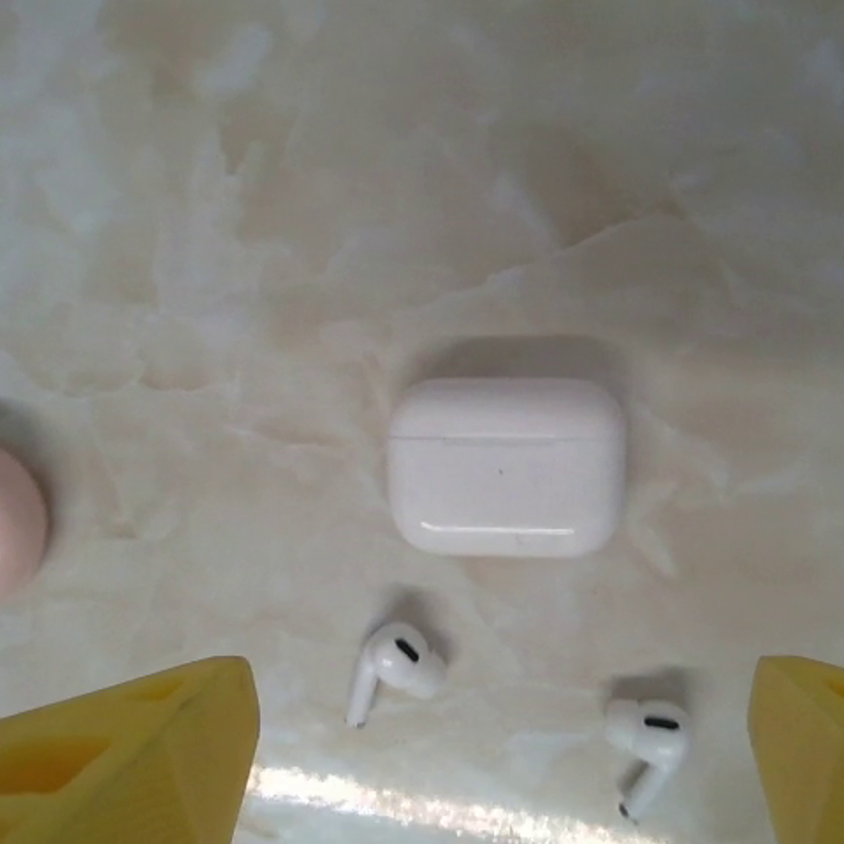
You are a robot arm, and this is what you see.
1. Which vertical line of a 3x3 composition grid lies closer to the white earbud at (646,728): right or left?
right
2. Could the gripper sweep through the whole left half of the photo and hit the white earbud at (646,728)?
no
